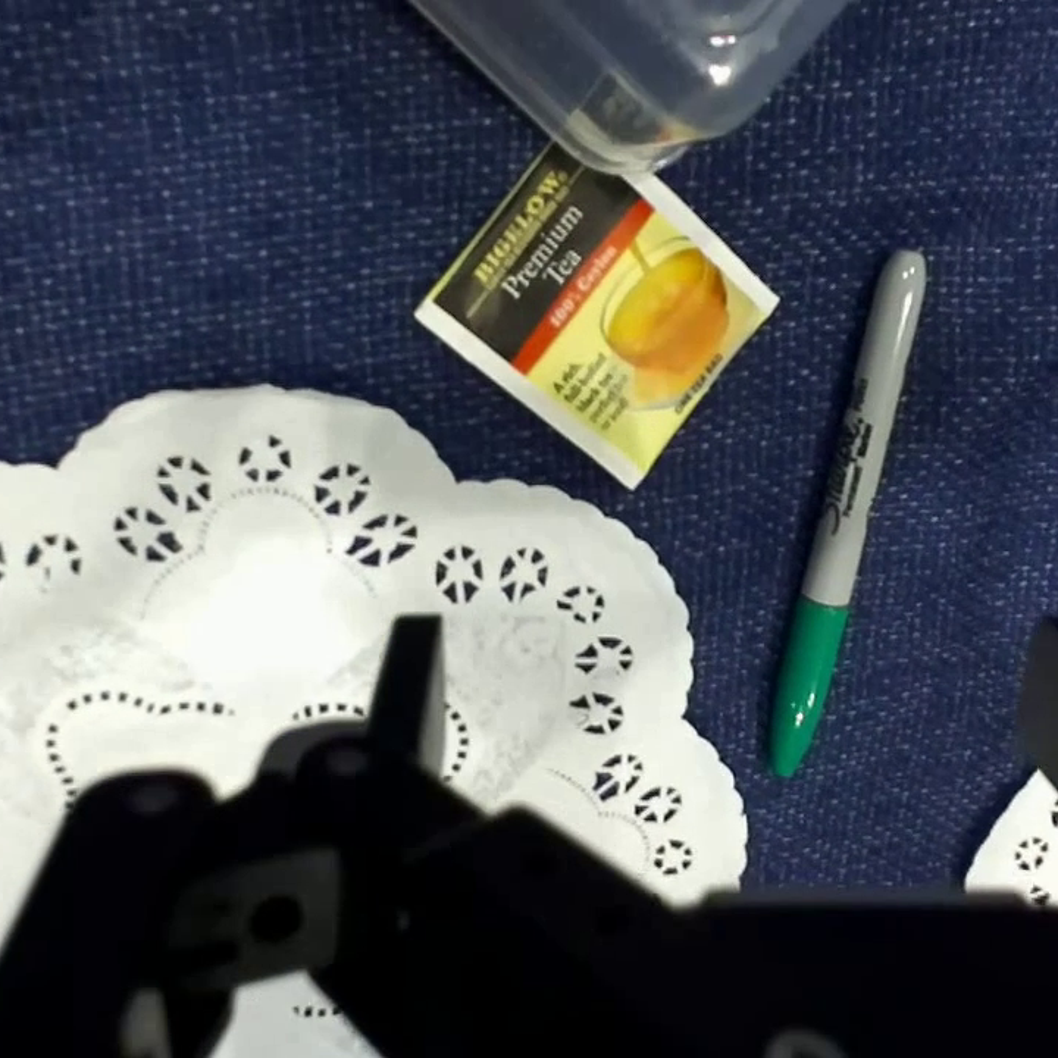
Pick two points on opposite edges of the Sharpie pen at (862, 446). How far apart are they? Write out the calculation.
True size ≈ 13.2 cm
Edges: (779, 776), (913, 250)
Size in the image = sqrt((913 - 779)^2 + (776 - 250)^2) = 543 px
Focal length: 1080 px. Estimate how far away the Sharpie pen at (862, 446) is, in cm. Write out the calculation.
Distance = focal length * true size / size in the image = 1080 * 13.2 / 543 = 26.3 cm
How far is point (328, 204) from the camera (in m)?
0.22
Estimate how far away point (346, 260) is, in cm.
22.5
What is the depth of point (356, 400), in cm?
23.1
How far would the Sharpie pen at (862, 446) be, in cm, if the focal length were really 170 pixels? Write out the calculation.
Distance = focal length * true size / size in the image = 170 * 13.2 / 543 = 4.1 cm
